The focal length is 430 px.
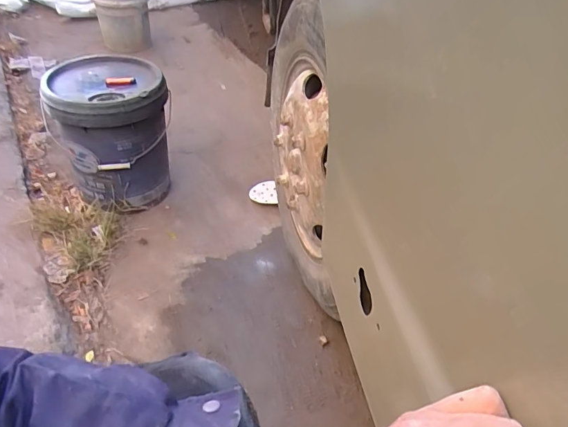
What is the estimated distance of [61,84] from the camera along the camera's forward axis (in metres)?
1.155

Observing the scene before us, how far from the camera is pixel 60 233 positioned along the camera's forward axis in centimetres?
117.9

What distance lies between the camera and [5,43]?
239.3 cm

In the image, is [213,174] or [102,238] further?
[213,174]

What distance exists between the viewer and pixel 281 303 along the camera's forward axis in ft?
3.595

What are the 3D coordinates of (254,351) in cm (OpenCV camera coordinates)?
(-7.2, 33.3, 104.6)

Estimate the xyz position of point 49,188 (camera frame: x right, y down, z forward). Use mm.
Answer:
(-745, -79, 1374)

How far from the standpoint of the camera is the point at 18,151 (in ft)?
4.826

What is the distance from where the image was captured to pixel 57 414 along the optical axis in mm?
285

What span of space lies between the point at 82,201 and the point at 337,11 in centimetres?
96.0

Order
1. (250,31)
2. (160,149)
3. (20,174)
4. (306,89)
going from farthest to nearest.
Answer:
1. (250,31)
2. (20,174)
3. (160,149)
4. (306,89)

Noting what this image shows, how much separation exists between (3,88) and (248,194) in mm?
1285

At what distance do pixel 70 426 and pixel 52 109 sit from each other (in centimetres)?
101.7

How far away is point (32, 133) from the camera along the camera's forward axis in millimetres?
1602

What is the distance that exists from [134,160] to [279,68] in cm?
48.2

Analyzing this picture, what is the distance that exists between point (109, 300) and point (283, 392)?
0.482m

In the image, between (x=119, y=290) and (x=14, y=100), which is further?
(x=14, y=100)

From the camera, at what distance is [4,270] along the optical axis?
1.098 meters

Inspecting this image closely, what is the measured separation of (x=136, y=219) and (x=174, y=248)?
172mm

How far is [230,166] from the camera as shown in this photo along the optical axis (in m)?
1.499

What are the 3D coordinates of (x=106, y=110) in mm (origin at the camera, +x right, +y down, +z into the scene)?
(-447, -260, 1091)

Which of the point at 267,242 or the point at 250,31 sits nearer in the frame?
the point at 267,242

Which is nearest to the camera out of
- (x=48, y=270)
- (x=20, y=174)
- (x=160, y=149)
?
(x=48, y=270)
